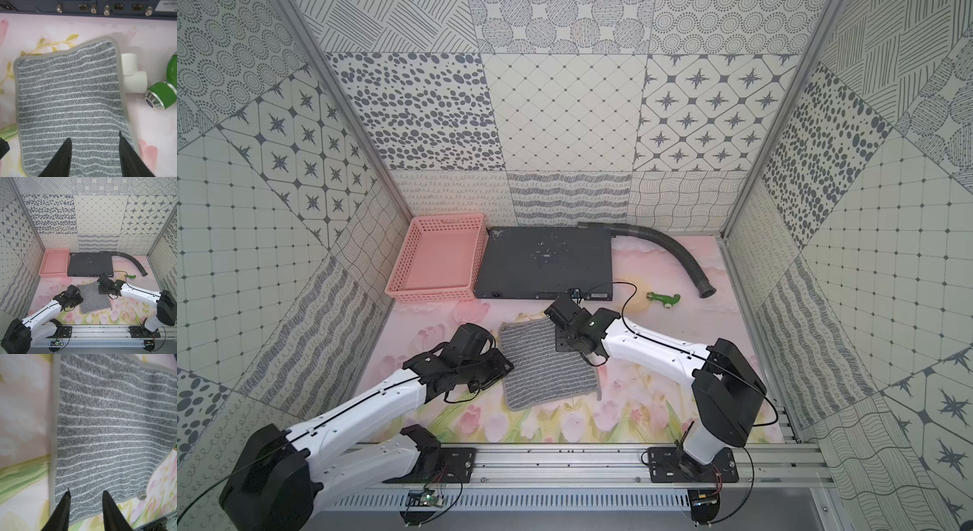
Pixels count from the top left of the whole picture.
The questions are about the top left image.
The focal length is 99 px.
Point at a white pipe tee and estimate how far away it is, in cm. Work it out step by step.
Location: (132, 73)
Opposite edges: (123, 74), (145, 72)
Size in the image = √((145 − 123)² + (74 − 72)²) = 22 px
Real size ≈ 3.7 cm
Depth = focal length × real size ÷ size in the image = 99 × 3.7 ÷ 22 = 16.7 cm
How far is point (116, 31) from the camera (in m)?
0.20
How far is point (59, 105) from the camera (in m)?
0.21
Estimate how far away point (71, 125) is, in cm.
20.5
